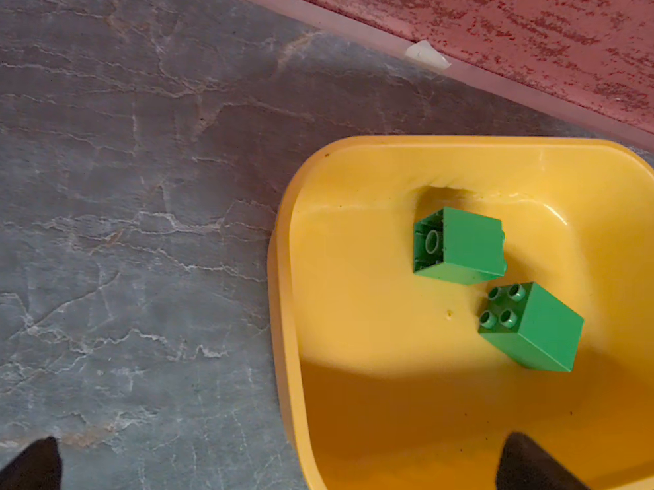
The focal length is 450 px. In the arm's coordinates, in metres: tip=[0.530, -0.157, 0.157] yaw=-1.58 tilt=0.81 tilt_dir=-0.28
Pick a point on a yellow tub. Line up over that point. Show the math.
Yellow tub: pixel (405, 401)
Going straight down, the gripper lands at: (198, 405)
Gap right in the image ≈ 0.114 m
Gap up in the image ≈ -0.001 m
Image right, in the arm's axes = (cos(yaw), sin(yaw)) = (cos(-1.58), sin(-1.58)) = (-0.009, -1.000)
Image up, in the arm's axes = (-sin(yaw), cos(yaw)) = (1.000, -0.009)
Move = gap right × image right + gap up × image up = 0.114 × (-0.009, -1.000) + (-0.001) × (1.000, -0.009) = (-0.002, -0.114) m
Goal = tip + move = (0.530, -0.157) + (-0.002, -0.114) = (0.528, -0.271) m
Distance to move = √((-0.002)² + (-0.114)²) = 0.114 m
Lined up to begin with (within 0.02 m)? 0.114 ≥ 0.02, so no
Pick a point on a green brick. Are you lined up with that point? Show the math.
Green brick: pixel (529, 323)
Going straight down, the gripper lands at: (198, 405)
Gap right in the image ≈ 0.174 m
Gap up in the image ≈ 0.037 m
Image right, in the arm's axes = (cos(yaw), sin(yaw)) = (cos(-1.58), sin(-1.58)) = (-0.009, -1.000)
Image up, in the arm's axes = (-sin(yaw), cos(yaw)) = (1.000, -0.009)
Move = gap right × image right + gap up × image up = 0.174 × (-0.009, -1.000) + 0.037 × (1.000, -0.009) = (0.035, -0.174) m
Goal = tip + move = (0.530, -0.157) + (0.035, -0.174) = (0.565, -0.331) m
Distance to move = √(0.035² + (-0.174)²) = 0.177 m
Lined up (within 0.02 m)? 0.177 ≥ 0.02, so no
